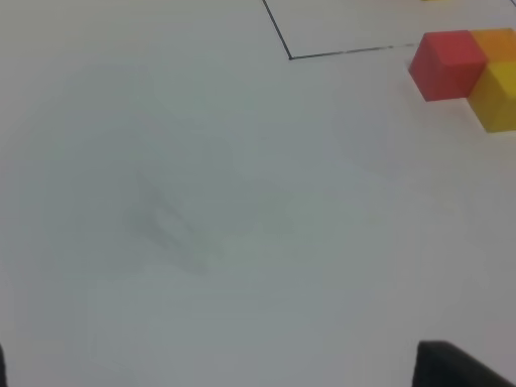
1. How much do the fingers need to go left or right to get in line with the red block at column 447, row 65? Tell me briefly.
Maybe 171 millimetres to the right.
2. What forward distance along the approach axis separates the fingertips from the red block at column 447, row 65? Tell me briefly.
330 millimetres from the fingertips.
